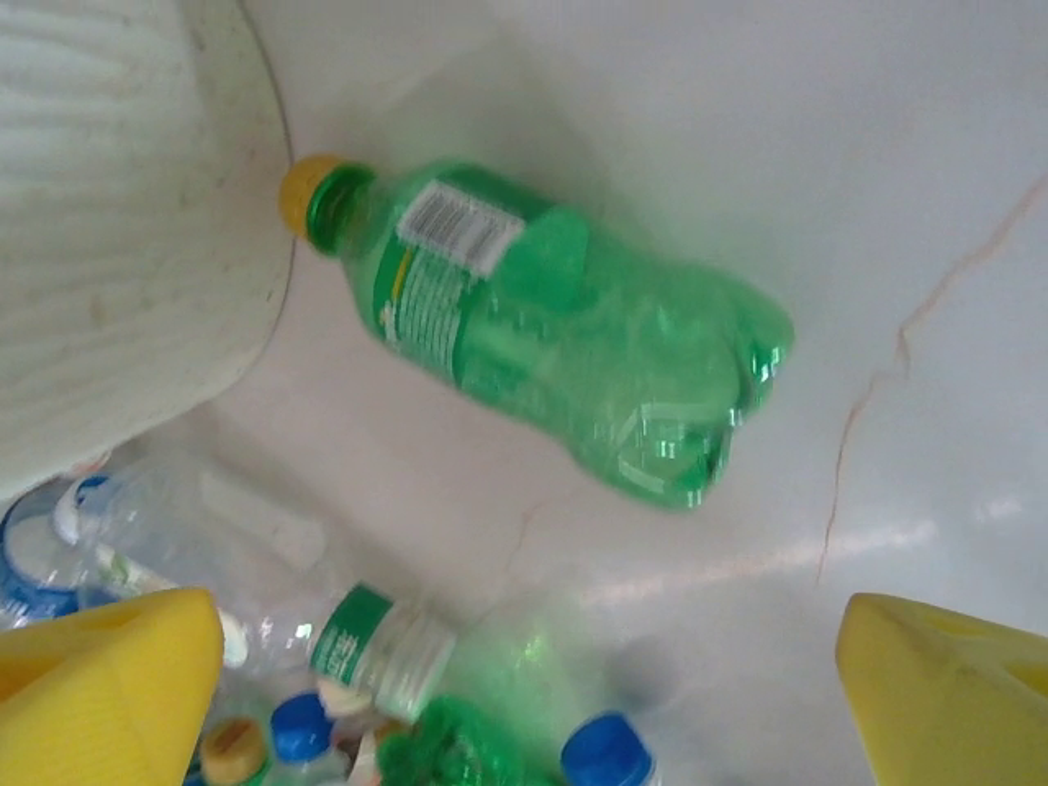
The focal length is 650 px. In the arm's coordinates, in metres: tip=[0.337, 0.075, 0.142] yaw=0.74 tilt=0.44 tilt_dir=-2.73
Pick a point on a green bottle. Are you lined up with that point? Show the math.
Green bottle: at (634, 356)
Going straight down, the gripper lands at: (644, 452)
Error right in the image ≈ -0.003 m
Error up in the image ≈ 0.023 m
Image right, in the arm's axes = (cos(yaw), sin(yaw)) = (cos(0.74), sin(0.74)) = (0.738, 0.674)
Image up, in the arm's axes = (-sin(yaw), cos(yaw)) = (-0.674, 0.738)
Move = error right × image right + error up × image up = -0.003 × (0.738, 0.674) + 0.023 × (-0.674, 0.738) = (-0.018, 0.015) m
Target = tip + move = (0.337, 0.075) + (-0.018, 0.015) = (0.319, 0.090) m
Distance to move = √((-0.018)² + 0.015²) = 0.023 m
Lined up (within 0.02 m)? 0.023 ≥ 0.02, so no
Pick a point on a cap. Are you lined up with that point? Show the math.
Cap: at (606, 754)
Going straight down, the gripper lands at: (644, 452)
Error right in the image ≈ -0.012 m
Error up in the image ≈ -0.134 m
Image right, in the arm's axes = (cos(yaw), sin(yaw)) = (cos(0.74), sin(0.74)) = (0.738, 0.674)
Image up, in the arm's axes = (-sin(yaw), cos(yaw)) = (-0.674, 0.738)
Move = error right × image right + error up × image up = -0.012 × (0.738, 0.674) + (-0.134) × (-0.674, 0.738) = (0.081, -0.107) m
Target = tip + move = (0.337, 0.075) + (0.081, -0.107) = (0.418, -0.032) m
Distance to move = √(0.081² + (-0.107)²) = 0.134 m
Lined up (within 0.02 m)? 0.134 ≥ 0.02, so no
